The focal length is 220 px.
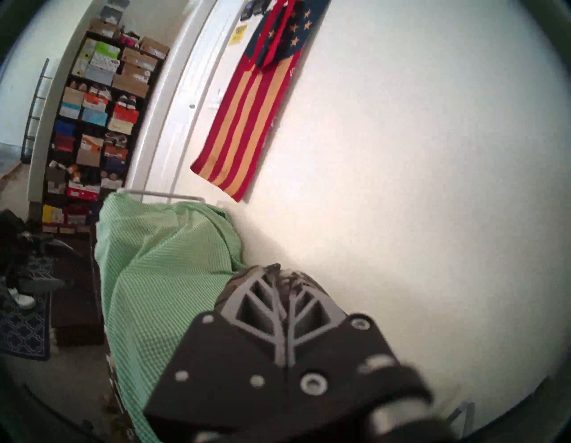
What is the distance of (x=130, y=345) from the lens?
0.254 metres

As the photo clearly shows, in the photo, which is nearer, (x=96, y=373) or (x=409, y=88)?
(x=409, y=88)

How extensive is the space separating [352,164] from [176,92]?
5.526 ft

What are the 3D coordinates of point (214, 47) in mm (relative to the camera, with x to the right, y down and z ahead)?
(-412, -1028, 1184)

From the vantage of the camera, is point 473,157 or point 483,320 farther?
point 473,157

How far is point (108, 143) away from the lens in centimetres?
168.1

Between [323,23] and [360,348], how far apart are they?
794 mm

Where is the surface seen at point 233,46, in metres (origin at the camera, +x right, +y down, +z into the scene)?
(-0.220, -0.765, 0.885)

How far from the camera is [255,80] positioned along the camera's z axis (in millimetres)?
712

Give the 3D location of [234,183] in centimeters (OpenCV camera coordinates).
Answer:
(-15.7, -11.2, 71.0)

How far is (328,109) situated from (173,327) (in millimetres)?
551

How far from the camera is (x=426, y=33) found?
14.43 inches

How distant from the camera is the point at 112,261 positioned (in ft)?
1.375

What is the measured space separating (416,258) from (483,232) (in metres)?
0.115

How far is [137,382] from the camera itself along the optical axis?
0.695 ft

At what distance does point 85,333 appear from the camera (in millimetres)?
948

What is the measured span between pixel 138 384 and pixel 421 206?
0.492 m

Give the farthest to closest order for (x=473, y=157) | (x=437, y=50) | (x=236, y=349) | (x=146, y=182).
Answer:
1. (x=146, y=182)
2. (x=437, y=50)
3. (x=473, y=157)
4. (x=236, y=349)

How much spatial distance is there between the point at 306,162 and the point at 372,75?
0.247 meters

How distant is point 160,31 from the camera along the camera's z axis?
1635 mm

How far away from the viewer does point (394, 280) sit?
14.81 inches

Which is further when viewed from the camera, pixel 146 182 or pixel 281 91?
pixel 146 182

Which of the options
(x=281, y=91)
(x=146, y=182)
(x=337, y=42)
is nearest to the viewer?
(x=337, y=42)
